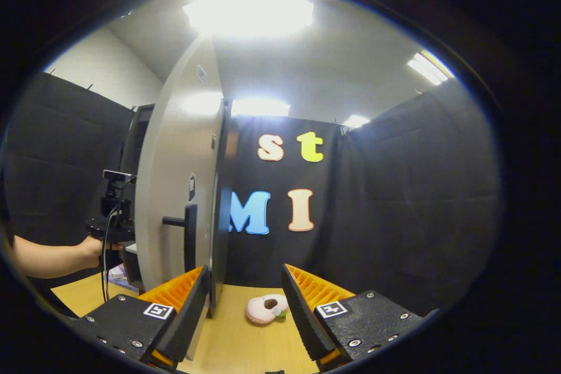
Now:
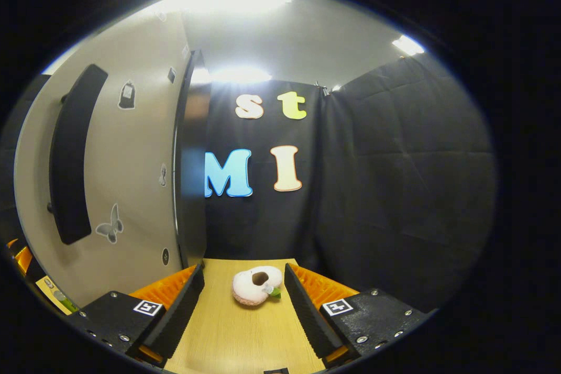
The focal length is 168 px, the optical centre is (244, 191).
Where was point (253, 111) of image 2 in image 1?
[273, 153]
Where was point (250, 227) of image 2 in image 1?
[265, 260]
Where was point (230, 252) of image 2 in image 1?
[245, 281]
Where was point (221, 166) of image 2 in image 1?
[242, 206]
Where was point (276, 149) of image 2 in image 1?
[293, 192]
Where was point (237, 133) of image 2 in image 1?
[258, 175]
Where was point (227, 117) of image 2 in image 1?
[250, 158]
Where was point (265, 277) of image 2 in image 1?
[275, 303]
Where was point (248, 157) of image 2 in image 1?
[267, 199]
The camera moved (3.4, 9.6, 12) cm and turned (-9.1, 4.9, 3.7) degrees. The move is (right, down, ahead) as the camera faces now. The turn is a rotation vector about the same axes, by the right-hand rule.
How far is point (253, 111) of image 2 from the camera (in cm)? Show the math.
In image 1: (273, 153)
Lens distortion: too large to triangulate
Depth ≈ 96.2 cm
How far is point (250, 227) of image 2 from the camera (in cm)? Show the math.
In image 1: (265, 260)
Lens distortion: too large to triangulate
Depth ≈ 90.7 cm
